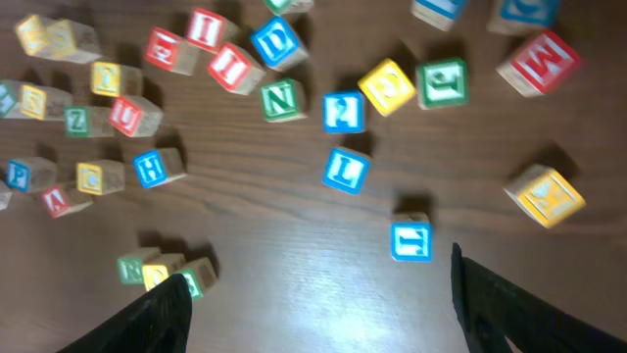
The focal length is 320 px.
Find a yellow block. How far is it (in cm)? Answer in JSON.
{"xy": [386, 86], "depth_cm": 23.6}
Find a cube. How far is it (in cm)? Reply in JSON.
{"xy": [545, 60], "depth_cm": 20.8}
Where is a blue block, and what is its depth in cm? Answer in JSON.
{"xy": [343, 103], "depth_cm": 24.6}
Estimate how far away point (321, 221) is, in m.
0.30
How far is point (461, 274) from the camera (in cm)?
9.1
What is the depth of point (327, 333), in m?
0.31
